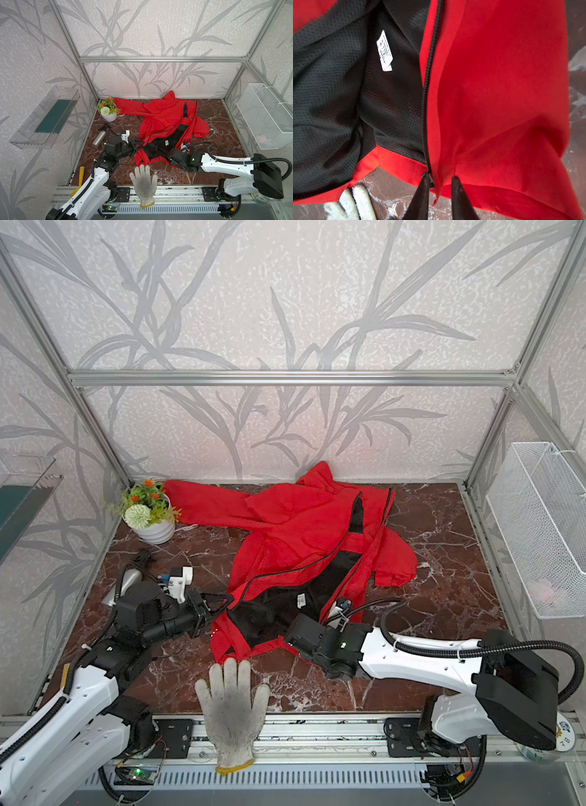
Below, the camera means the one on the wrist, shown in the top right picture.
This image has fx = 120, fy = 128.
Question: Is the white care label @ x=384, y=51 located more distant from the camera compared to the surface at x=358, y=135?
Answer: No.

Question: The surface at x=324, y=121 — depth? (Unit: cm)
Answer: 12.1 cm or so.

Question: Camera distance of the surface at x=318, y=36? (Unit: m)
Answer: 0.097 m from the camera.

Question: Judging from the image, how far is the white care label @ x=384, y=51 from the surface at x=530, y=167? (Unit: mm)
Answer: Looks like 168 mm.

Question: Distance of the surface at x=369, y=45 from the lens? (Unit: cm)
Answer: That's 13.4 cm.

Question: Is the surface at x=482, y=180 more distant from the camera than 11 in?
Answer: No.

